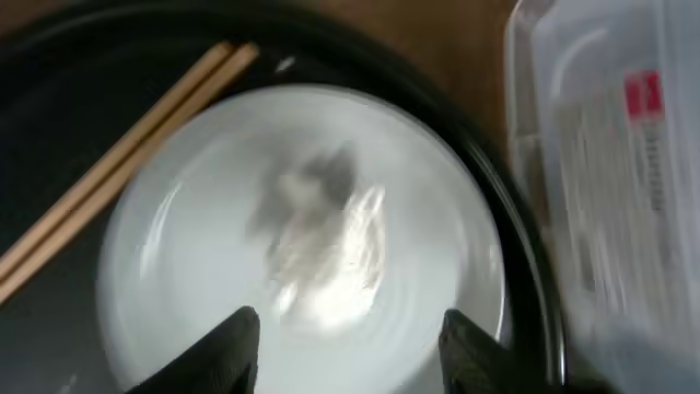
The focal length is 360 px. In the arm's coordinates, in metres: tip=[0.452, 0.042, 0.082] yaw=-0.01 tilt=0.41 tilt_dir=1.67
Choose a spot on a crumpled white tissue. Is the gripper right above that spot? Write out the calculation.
Crumpled white tissue: at (328, 236)
Going straight down, the gripper lands at: (355, 262)
Error right in the picture ~ -0.013 m
Error up in the picture ~ 0.013 m
Picture right, in the arm's axes = (cos(yaw), sin(yaw)) = (cos(-0.01), sin(-0.01)) = (1.000, -0.010)
Picture up, in the arm's axes = (-sin(yaw), cos(yaw)) = (0.010, 1.000)
Move = error right * picture right + error up * picture up = -0.013 * (1.000, -0.010) + 0.013 * (0.010, 1.000) = (-0.013, 0.013) m
Goal = tip + move = (0.452, 0.042) + (-0.013, 0.013) = (0.439, 0.055) m
Length of the move = sqrt((-0.013)**2 + 0.013**2) = 0.018 m
Lined up (within 0.02 m)? 0.018 < 0.02, so yes
